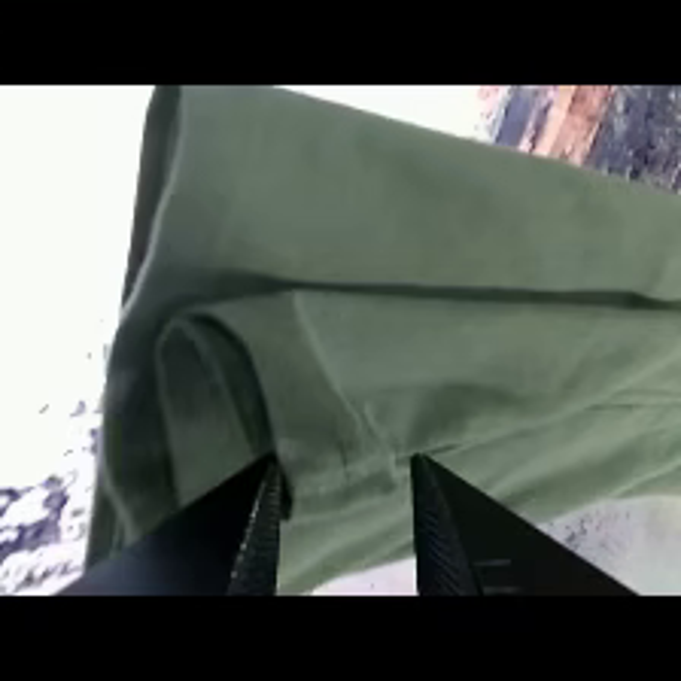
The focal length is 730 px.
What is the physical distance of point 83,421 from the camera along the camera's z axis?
173mm

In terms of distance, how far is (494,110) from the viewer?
223 mm

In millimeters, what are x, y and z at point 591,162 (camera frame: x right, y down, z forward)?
(99, -69, 264)

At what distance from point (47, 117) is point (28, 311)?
0.132ft

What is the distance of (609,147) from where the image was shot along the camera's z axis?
26.7cm

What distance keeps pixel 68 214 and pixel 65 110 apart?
0.021m

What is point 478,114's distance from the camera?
0.718ft

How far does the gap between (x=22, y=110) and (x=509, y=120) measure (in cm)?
14.9

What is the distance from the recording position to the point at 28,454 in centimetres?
16.8

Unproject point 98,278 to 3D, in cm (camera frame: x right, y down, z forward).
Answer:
(-4.8, -1.6, 16.1)

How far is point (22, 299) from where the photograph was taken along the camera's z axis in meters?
0.153

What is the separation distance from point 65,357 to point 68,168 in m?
0.042

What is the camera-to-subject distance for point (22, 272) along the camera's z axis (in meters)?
0.151

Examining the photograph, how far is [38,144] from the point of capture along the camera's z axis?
0.143 metres

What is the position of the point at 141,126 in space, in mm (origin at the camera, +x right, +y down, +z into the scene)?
(-37, -48, 154)

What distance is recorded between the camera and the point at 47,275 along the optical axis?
15.4 cm
